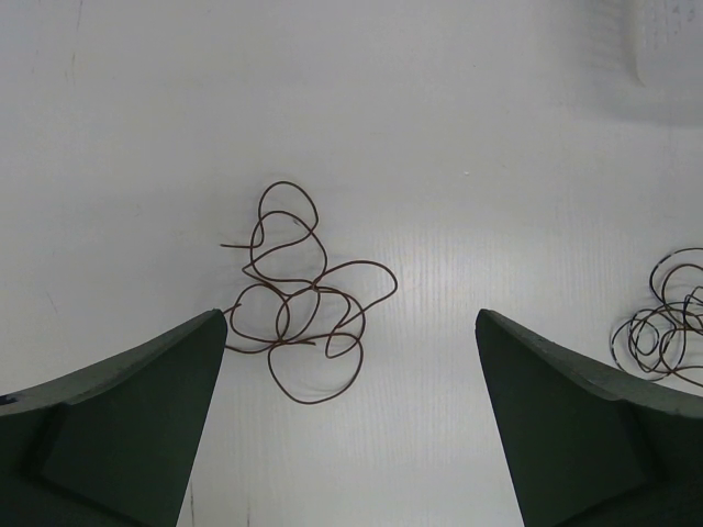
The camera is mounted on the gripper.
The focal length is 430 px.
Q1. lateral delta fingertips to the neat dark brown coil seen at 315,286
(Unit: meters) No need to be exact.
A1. left 0.03

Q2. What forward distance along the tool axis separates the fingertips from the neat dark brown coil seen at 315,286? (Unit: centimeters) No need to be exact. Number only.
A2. 11

